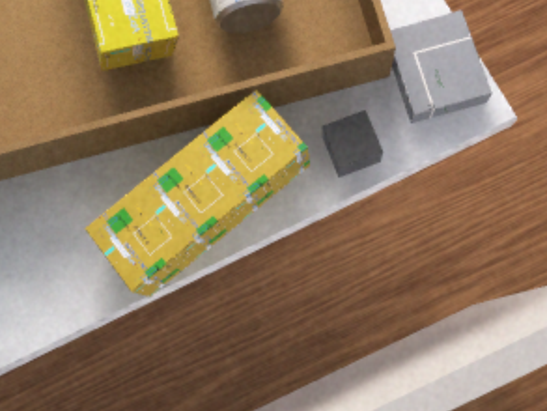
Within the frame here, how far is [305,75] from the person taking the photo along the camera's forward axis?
65.1cm

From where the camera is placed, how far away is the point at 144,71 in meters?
0.730

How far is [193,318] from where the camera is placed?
1411 mm

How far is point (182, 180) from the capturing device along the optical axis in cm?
64.0

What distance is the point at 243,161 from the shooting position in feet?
2.097

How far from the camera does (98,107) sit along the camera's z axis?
72.7 centimetres

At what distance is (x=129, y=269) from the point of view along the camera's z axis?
0.630 meters
